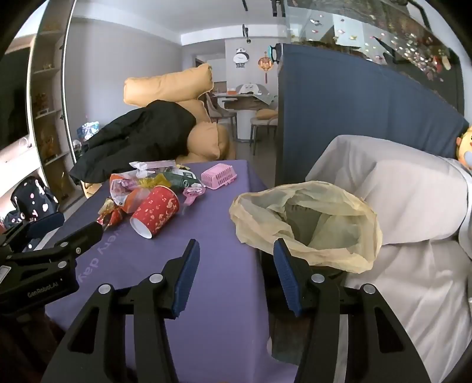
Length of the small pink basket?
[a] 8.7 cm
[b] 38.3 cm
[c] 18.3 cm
a
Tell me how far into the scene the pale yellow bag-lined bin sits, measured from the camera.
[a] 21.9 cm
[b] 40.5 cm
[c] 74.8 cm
b
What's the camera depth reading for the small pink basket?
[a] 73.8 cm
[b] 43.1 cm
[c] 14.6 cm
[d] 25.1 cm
b
